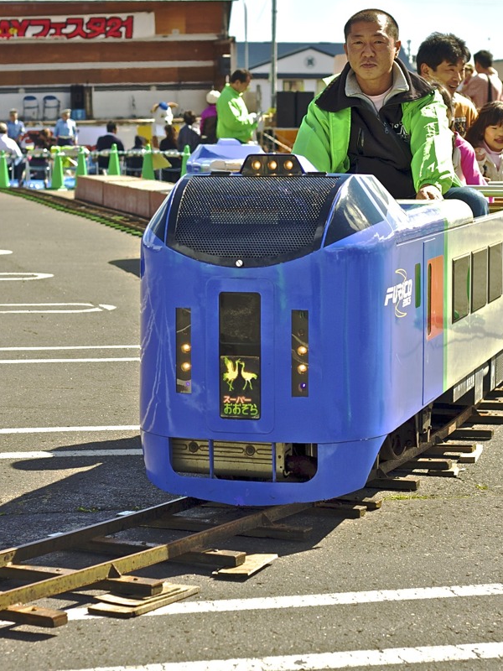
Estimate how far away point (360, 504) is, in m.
6.062
